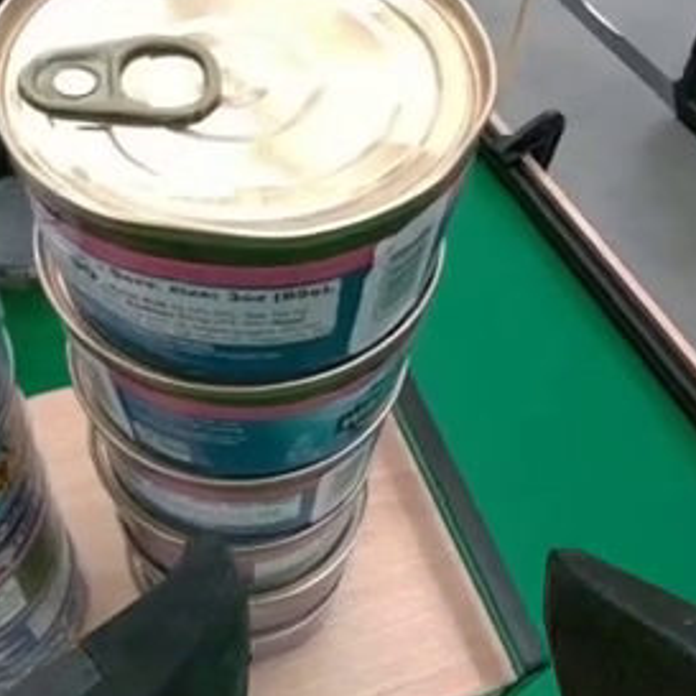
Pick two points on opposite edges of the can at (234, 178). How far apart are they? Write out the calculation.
True size ≈ 6.7 cm
Edges: (24, 178), (460, 178)
Apparent size = 460 - 24 = 436 px
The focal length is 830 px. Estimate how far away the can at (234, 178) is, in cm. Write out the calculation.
Distance = focal length * true size / apparent size = 830 * 6.7 / 436 = 12.8 cm
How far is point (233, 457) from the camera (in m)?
0.18
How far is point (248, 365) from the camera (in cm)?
15.1
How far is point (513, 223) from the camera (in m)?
0.69
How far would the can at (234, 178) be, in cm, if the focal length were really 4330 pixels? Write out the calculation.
Distance = focal length * true size / apparent size = 4330 * 6.7 / 436 = 66.5 cm
